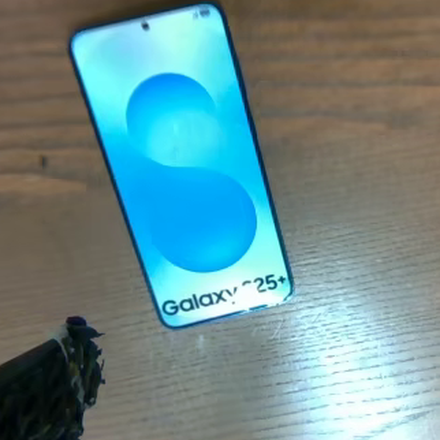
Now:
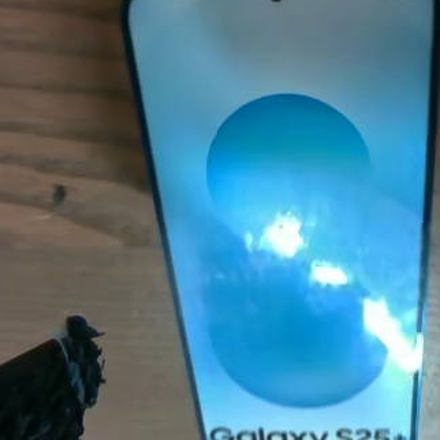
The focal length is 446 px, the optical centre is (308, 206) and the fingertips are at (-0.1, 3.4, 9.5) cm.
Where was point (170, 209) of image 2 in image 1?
[113, 157]
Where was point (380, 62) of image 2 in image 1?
[204, 50]
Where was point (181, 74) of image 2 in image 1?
[105, 74]
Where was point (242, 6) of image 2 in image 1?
[130, 35]
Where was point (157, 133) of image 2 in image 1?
[98, 113]
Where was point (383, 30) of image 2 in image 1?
[201, 35]
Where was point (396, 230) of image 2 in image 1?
[240, 139]
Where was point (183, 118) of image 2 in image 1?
[109, 99]
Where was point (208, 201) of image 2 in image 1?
[132, 142]
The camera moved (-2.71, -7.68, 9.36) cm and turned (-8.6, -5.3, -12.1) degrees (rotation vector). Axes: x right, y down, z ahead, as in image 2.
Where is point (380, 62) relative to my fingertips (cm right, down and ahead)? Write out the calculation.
Match in image 1: (204, 50)
Lens distortion: small
Corrected for the turn = (204, 50) rotated by (8.6, 5.3, 12.1) degrees = (285, -42)
Shift in y = -42 - 62 = -104 px
Pixels from centre = -42 - 206 = -248 px
Depth = (focal length · move down - pixels from centre · move ahead) / shift = (446 · (-7.68) - (-248) · 9.36) / (-104) = (-3425.28 - (-2321.28)) / (-104) = -1104 / (-104) = 10.6 cm
Right of the camera = (x - centre x) · depth / focal length = (380 - 308) · 10.6 / 446 = 1.7 cm
Down from the camera = (y - centre y) · depth / focal length = (62 - 206) · 10.6 / 446 = -3.4 cm
From the fingertips = (right, down, depth) - fingertips = (1.7, -3.4, 10.6) - (-0.1, 3.4, 9.5) = (1.8, -6.8, 1.1) cm
Between the fingers? no
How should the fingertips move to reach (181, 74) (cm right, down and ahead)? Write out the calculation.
Match in image 1: (105, 74)
Lens distortion: small
Corrected for the turn = (105, 74) rotated by (8.6, 5.3, 12.1) degrees = (181, -34)
Shift in y = -34 - 74 = -108 px
Pixels from centre = -34 - 206 = -240 px
Depth = (focal length · move down - pixels from centre · move ahead) / shift = (446 · (-7.68) - (-240) · 9.36) / (-108) = (-3425.28 - (-2246.4)) / (-108) = -1178.88 / (-108) = 10.9 cm
Right of the camera = (x - centre x) · depth / focal length = (181 - 308) · 10.9 / 446 = -3.1 cm
Down from the camera = (y - centre y) · depth / focal length = (74 - 206) · 10.9 / 446 = -3.2 cm
From the fingertips = (right, down, depth) - fingertips = (-3.1, -3.2, 10.9) - (-0.1, 3.4, 9.5) = (-3.0, -6.6, 1.4) cm
Between the fingers? no
